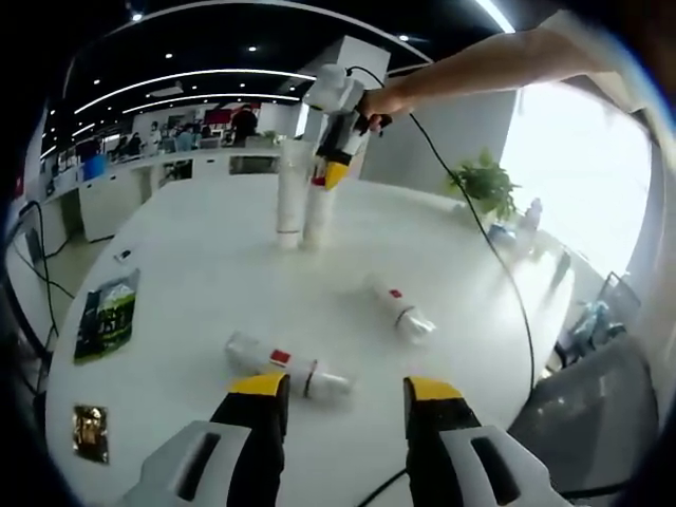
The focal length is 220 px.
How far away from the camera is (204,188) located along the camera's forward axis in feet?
2.091

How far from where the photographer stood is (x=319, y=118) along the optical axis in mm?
2152

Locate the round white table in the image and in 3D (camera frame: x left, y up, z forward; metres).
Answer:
(211, 275), at (0.197, 0.001, 0.280)

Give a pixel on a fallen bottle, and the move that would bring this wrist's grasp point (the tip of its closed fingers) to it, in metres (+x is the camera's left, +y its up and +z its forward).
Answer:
[285,367], offset (0.049, -0.024, 0.043)

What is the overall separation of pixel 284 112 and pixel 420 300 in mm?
5871

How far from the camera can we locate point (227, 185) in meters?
0.698

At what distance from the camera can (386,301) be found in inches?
10.96

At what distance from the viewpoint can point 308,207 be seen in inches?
13.82

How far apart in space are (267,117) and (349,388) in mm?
5943

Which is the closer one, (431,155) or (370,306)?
(370,306)

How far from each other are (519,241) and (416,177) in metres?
2.266

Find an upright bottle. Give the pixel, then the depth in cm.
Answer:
(320, 217), 36.3 cm

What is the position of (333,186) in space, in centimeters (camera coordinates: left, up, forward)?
(2.3, 13.7, 32.4)

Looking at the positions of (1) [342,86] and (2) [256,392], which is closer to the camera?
(2) [256,392]

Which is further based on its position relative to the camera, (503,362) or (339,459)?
(503,362)

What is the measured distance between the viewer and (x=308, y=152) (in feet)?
0.995

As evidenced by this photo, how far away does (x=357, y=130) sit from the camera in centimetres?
27.5

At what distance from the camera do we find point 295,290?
294 millimetres

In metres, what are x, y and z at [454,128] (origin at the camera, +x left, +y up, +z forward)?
(-1.288, 1.788, 2.043)

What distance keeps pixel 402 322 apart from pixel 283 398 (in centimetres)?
19.4
